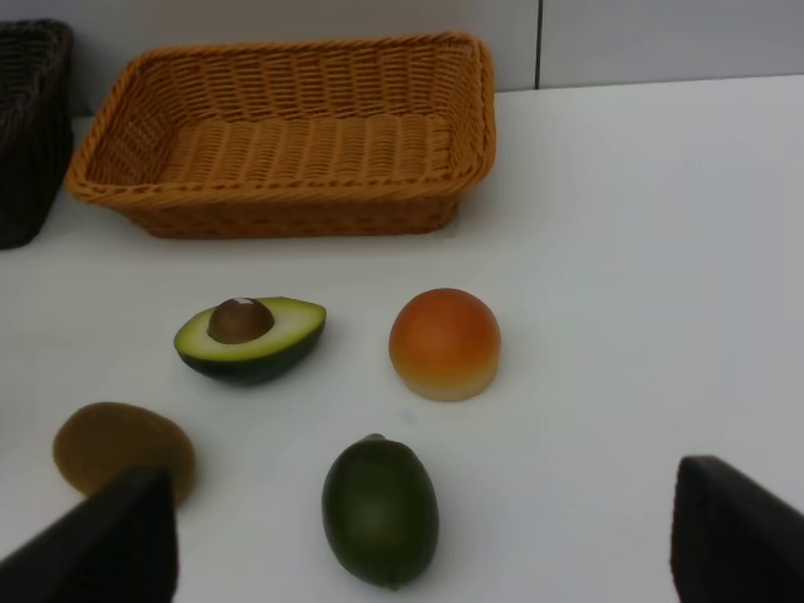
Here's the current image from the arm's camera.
[request] From end to end, how long is the orange basket located at column 289, row 140, in inches? Leave out the unit.
[reply] 11.7
[request] So how far is the orange basket located at column 289, row 140 from the avocado located at column 253, row 337, in inches? Leave out the unit.
[reply] 10.4
